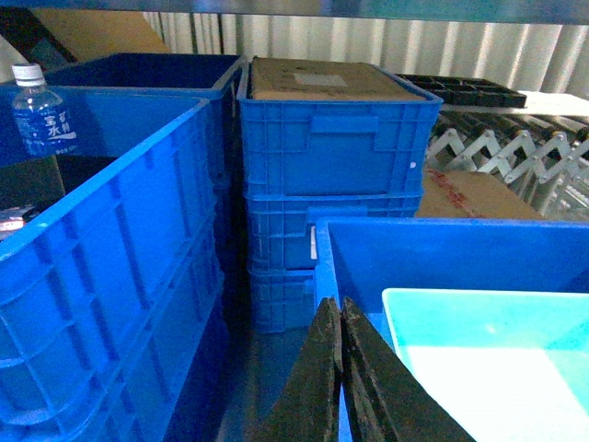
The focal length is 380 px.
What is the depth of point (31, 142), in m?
0.503
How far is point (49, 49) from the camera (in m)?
0.982
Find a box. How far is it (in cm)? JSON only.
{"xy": [455, 193], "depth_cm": 96.3}
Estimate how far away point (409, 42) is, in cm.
147.0
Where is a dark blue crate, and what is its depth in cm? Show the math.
Position in the image: (306, 147)
Opposite edges: (243, 133), (428, 136)
Span in pixels = √((428 - 243)² + (136 - 133)²) = 185 px
Actual span ≈ 29.6 cm
Distance from the camera = focal length · actual span / span in pixels = 380 · 29.6 / 185 = 60.8 cm
